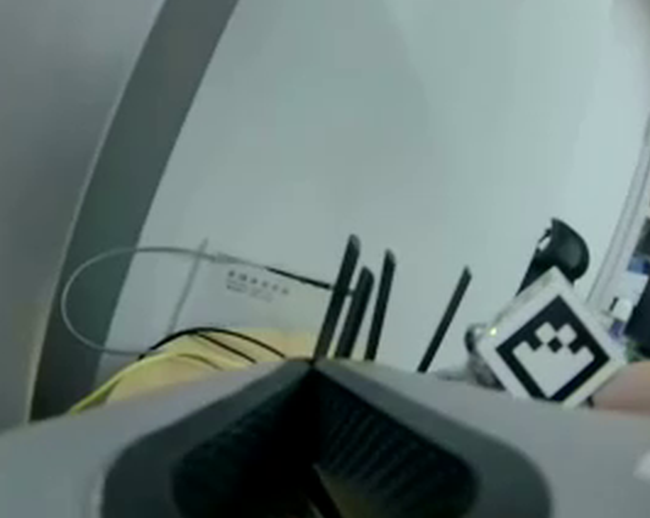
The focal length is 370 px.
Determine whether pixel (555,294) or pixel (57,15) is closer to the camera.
pixel (57,15)
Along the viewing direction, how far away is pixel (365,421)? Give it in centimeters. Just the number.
9.0
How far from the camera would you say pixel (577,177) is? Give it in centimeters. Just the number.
124.3
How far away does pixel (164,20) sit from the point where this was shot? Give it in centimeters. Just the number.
52.3
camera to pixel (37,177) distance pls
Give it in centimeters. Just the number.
15.8
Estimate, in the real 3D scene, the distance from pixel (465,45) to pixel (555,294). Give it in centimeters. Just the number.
57.3
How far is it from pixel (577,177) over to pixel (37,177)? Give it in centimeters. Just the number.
157.3
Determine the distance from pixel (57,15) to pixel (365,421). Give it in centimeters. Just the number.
21.3
